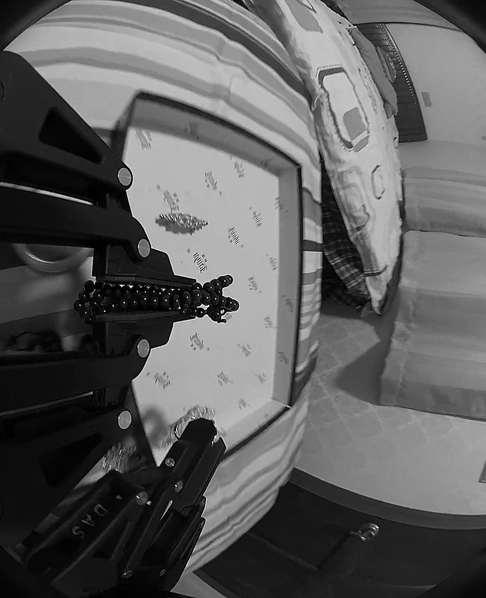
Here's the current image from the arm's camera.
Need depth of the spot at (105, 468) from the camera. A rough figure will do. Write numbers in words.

One hundred thirty-seven millimetres

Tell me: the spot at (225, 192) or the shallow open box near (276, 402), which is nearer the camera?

The spot at (225, 192)

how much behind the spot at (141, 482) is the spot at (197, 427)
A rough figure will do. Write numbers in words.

Fifty-five millimetres

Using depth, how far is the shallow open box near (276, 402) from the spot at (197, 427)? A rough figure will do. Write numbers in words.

Two hundred twenty-four millimetres

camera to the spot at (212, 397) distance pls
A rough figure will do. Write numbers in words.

Two hundred thirty-three millimetres

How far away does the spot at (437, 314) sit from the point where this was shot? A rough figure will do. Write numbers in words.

Six hundred fifty millimetres

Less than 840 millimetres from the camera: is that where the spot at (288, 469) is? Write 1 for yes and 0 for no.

1

